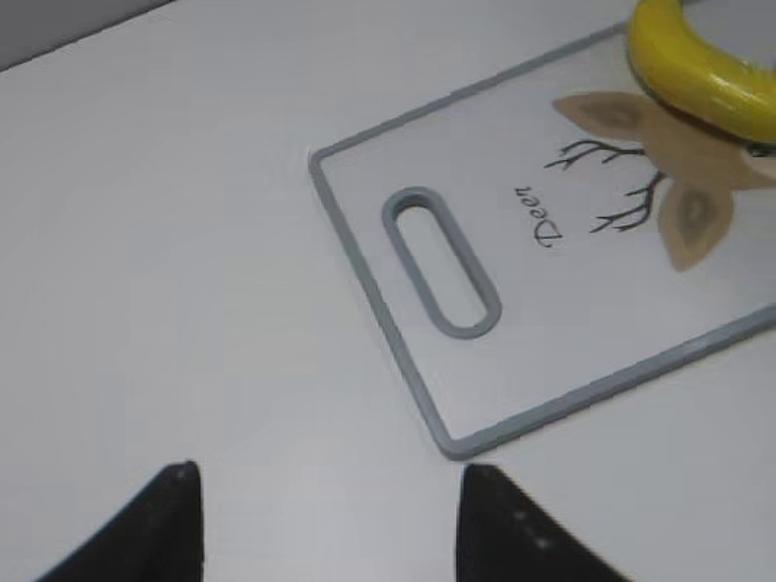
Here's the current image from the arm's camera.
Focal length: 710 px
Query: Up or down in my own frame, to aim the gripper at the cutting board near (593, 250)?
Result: down
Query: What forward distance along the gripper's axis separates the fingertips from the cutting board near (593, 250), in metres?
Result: 0.297 m
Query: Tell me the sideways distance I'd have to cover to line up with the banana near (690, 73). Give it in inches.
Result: right by 8.3 in
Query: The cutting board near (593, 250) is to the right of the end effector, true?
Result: yep
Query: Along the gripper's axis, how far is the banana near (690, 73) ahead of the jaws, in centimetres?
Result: 33.7 cm
